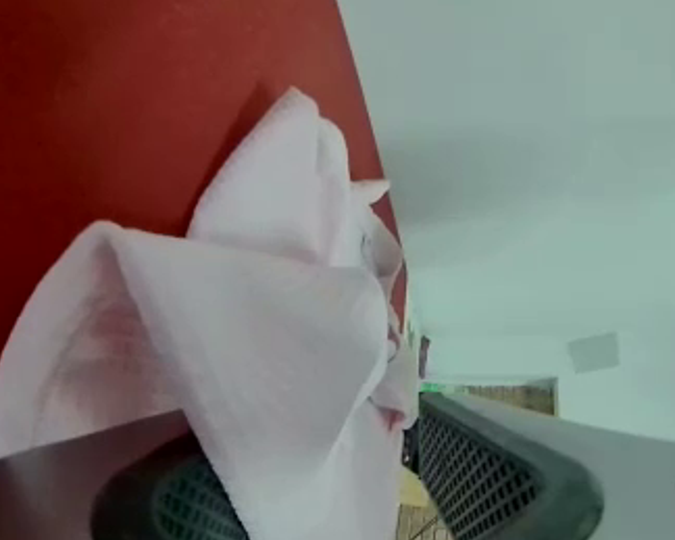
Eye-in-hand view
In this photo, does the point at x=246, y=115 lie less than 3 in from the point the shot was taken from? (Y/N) N
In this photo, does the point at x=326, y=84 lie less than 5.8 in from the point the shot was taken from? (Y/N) N
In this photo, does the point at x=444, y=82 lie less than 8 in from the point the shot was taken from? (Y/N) N
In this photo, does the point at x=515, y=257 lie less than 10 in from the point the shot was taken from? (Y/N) N
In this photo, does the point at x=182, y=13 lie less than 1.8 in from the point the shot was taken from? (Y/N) N
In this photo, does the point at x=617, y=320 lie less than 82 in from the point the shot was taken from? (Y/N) Y
